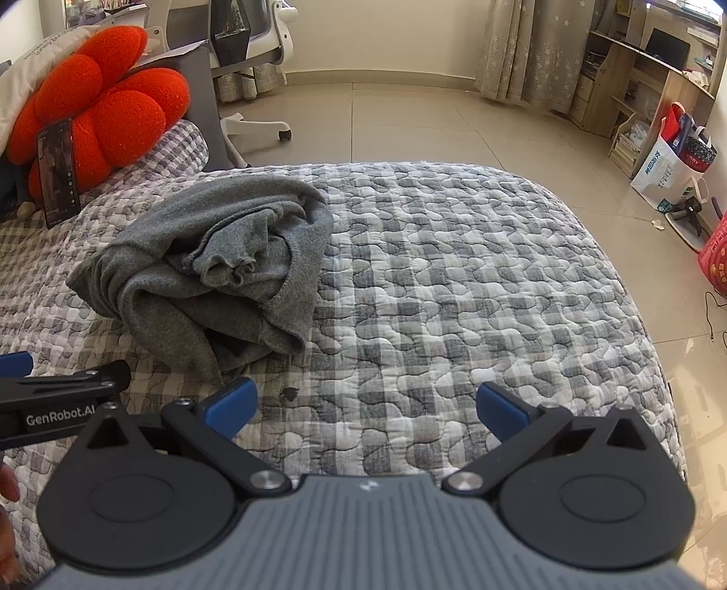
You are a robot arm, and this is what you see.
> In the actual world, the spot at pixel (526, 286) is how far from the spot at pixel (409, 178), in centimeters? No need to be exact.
18 cm
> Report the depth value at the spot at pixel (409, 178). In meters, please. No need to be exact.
0.35 m
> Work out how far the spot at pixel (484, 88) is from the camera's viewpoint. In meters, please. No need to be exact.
1.65 m
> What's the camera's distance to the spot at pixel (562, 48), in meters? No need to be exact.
1.32 m
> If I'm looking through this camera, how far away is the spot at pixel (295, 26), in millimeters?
1493 mm
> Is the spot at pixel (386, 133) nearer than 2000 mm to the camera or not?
Yes
